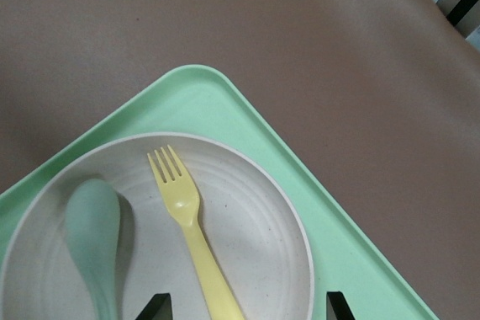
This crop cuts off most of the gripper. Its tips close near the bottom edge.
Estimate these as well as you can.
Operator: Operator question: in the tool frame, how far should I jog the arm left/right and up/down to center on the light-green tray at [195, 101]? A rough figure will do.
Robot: 2 in left and 5 in up
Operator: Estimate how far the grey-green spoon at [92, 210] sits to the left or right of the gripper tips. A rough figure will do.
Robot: 4 in left
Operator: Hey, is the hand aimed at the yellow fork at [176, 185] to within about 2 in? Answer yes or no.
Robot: no
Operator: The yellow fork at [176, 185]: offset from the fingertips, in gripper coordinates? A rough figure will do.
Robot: 2 in left, 2 in up and 3 in forward
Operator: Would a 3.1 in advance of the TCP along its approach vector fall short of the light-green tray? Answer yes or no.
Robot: yes
